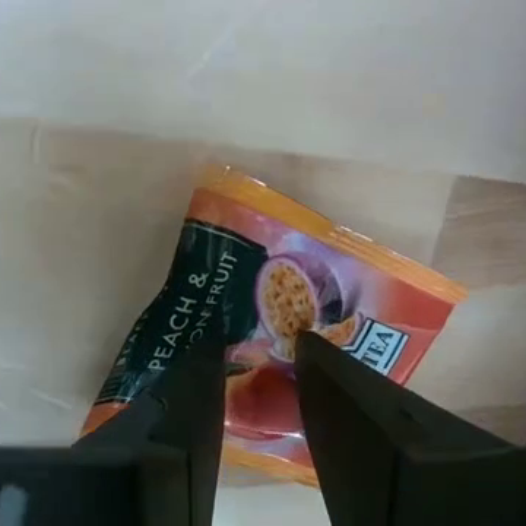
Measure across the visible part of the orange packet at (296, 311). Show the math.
True size ≈ 6.1 cm
Edges: (226, 460), (338, 225)
Size in pixels = √((338 - 226)² + (460 - 225)²) = 260 px
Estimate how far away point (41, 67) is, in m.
0.080
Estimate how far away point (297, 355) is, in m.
0.101
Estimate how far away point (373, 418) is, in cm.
6.6
